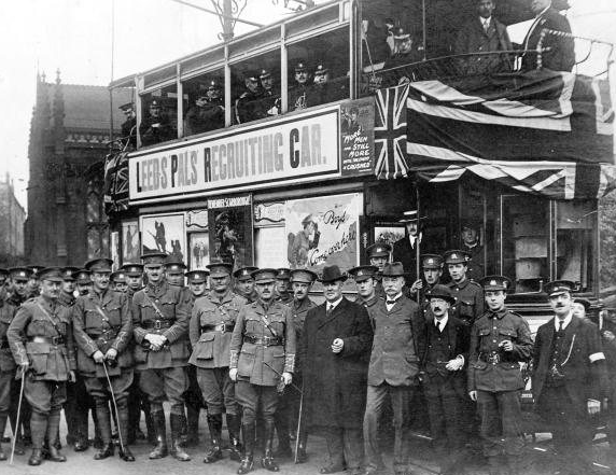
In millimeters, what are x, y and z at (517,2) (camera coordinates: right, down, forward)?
(2518, -2823, 8454)

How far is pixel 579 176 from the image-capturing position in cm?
721

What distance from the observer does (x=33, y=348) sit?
6863mm

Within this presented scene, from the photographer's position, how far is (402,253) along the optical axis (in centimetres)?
835

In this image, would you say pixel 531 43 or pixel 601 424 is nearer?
pixel 601 424

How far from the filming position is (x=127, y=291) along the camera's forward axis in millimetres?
7561

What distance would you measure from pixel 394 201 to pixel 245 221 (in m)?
2.62

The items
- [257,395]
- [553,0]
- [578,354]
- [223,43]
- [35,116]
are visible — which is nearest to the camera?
[578,354]

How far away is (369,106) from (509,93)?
152 centimetres

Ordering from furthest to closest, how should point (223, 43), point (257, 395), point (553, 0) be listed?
point (223, 43) > point (553, 0) > point (257, 395)

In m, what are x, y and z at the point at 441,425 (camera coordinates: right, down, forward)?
(1.14, 1.61, 5.99)

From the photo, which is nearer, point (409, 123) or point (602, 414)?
point (602, 414)

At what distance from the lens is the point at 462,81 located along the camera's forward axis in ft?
23.9

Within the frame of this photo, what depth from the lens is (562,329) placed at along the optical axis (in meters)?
5.57

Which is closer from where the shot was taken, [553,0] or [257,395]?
[257,395]

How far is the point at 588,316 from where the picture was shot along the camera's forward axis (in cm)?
722

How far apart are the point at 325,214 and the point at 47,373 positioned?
11.9 feet

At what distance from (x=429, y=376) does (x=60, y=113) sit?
24.2m

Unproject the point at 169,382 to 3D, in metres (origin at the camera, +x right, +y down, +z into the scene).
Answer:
(-1.39, 1.46, 7.01)

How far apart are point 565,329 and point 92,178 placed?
925 inches

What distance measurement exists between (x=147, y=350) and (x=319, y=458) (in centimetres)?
202

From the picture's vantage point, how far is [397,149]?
24.5 feet

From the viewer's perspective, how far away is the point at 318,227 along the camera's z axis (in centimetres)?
864
